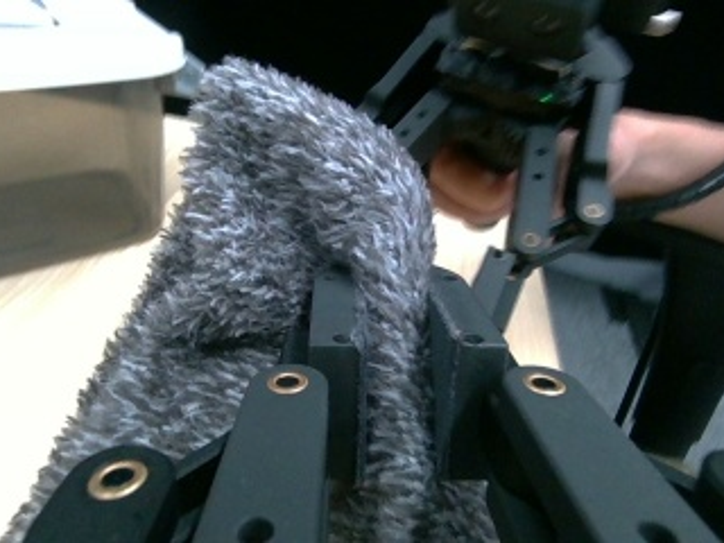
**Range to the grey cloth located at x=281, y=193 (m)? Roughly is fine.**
0.09 m

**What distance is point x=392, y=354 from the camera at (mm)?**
84 mm

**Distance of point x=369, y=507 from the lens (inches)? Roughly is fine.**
3 in

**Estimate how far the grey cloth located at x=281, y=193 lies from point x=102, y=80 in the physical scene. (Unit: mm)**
224 mm

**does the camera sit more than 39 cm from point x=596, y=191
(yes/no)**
No

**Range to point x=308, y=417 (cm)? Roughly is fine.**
6 cm

